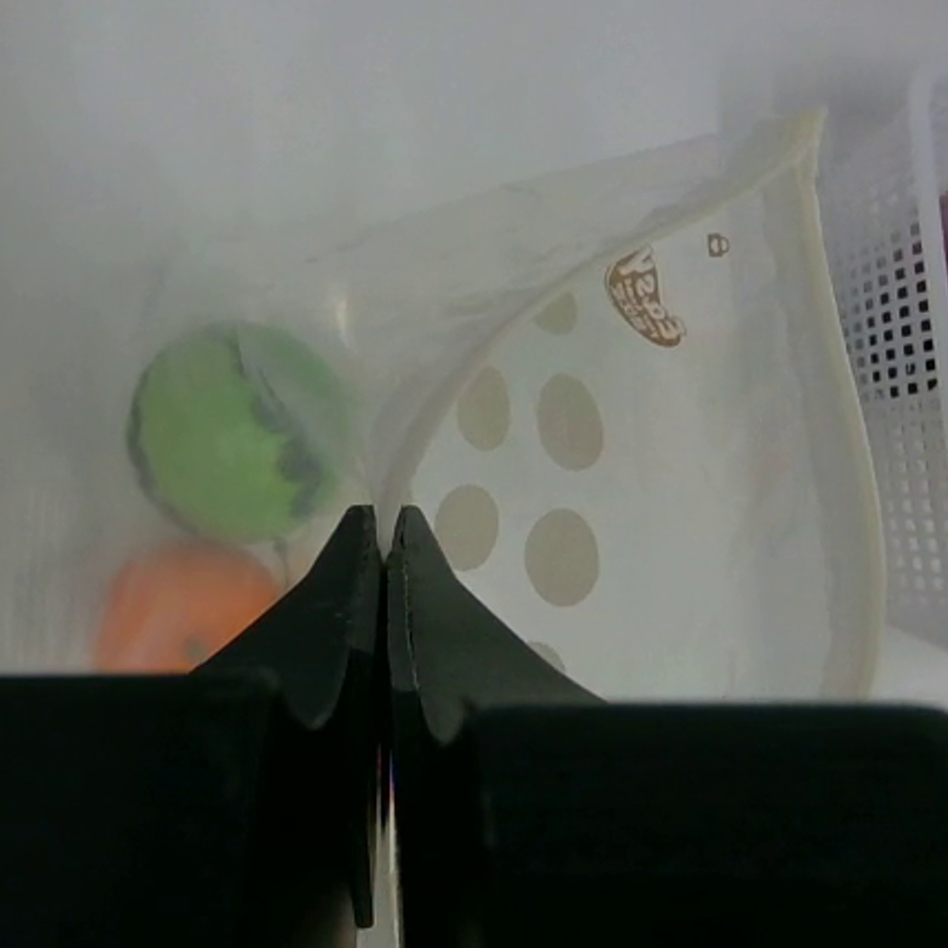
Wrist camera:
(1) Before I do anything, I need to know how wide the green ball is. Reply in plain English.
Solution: Roughly 10.2 cm.
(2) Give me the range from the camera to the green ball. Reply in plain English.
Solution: 39.5 cm.
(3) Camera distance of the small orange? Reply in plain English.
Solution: Roughly 38.6 cm from the viewpoint.
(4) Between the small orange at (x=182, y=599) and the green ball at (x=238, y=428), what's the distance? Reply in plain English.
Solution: Around 8.0 cm, point to point.
